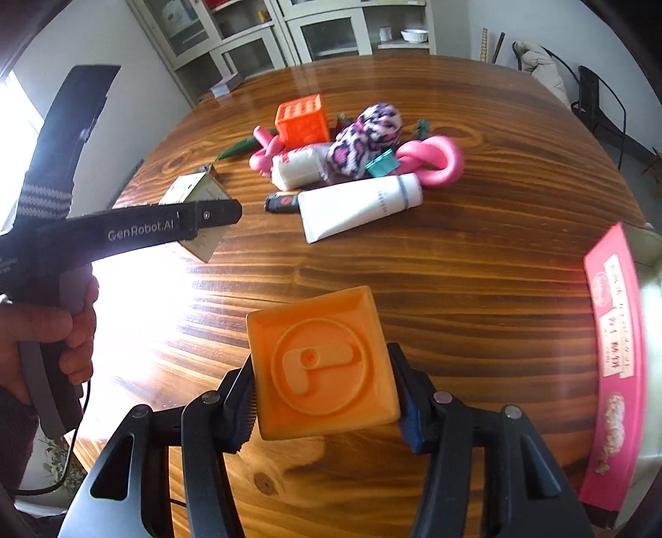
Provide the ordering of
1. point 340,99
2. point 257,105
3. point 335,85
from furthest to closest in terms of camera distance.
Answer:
point 257,105 → point 335,85 → point 340,99

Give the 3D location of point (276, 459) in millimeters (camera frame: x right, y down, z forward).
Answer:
(-33, 119, 140)

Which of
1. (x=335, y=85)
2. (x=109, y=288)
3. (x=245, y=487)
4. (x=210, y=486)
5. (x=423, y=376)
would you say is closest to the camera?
(x=210, y=486)

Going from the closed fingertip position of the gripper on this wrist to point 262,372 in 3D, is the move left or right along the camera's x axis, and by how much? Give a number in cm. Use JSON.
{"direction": "left", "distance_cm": 2.7}

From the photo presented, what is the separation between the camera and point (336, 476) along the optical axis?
0.128m

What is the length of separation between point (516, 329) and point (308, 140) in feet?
0.895

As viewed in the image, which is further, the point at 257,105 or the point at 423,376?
the point at 257,105

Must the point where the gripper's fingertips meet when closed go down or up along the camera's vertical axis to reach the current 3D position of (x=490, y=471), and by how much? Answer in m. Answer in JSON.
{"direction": "down", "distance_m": 0.021}

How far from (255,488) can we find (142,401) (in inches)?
5.62

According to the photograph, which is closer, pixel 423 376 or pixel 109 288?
pixel 423 376

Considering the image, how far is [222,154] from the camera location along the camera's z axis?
0.298 m

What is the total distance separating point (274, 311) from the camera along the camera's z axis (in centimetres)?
10.5

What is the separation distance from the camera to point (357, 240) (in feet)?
0.657

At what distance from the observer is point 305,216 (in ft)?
0.681

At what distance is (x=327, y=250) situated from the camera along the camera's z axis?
0.665 ft

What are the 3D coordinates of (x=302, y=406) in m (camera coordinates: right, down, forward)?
(-0.009, 0.047, 0.088)

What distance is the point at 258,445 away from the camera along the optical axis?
0.147 metres

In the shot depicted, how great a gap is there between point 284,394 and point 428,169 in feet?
0.709

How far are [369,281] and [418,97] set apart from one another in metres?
0.323

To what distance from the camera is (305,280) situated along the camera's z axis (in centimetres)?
19.6

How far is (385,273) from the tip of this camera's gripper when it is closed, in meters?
0.080

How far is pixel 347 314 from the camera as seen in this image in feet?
0.333

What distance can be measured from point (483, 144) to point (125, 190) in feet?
2.203

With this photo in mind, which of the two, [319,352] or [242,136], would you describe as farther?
[242,136]

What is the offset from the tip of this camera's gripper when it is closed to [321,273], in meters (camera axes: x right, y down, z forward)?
(-0.004, -0.043, 0.066)

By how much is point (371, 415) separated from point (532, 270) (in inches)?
6.78

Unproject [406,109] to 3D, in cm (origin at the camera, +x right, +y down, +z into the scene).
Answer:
(11.2, -24.1, 28.0)
